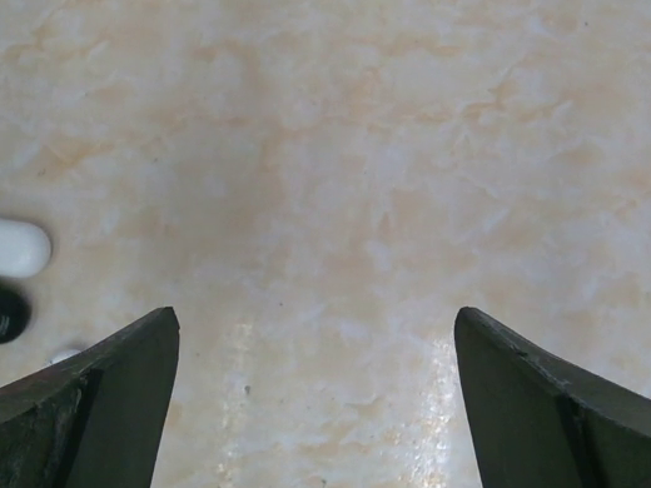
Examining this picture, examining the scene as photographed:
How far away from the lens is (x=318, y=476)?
15.01 inches

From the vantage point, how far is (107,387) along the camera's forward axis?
0.10 metres

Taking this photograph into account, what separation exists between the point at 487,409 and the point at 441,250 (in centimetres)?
27.8

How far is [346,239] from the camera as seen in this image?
393 millimetres

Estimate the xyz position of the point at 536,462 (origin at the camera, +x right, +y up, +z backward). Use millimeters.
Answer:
(36, -37, -92)

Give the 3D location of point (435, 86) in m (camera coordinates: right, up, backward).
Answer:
(0.081, 0.117, -0.400)

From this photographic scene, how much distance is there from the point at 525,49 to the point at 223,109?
0.23m

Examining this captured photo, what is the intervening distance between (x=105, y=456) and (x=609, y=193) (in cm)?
38.9

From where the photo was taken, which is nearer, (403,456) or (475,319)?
(475,319)

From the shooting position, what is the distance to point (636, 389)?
379mm

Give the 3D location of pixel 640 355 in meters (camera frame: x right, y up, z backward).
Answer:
(0.224, -0.080, -0.380)

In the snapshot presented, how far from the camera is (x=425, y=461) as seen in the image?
1.245ft

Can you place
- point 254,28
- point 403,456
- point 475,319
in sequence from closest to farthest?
point 475,319 → point 403,456 → point 254,28

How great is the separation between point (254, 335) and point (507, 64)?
27.3 cm

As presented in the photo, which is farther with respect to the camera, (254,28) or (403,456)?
(254,28)

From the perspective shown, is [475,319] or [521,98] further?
[521,98]

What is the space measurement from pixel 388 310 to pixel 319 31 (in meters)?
0.21

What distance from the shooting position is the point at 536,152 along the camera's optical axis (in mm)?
394

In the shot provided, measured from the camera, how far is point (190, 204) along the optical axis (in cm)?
39.9

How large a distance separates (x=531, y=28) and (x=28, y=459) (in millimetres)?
427

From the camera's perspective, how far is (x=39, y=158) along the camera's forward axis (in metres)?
0.41

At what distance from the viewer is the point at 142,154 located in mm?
403

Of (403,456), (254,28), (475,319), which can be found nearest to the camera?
(475,319)
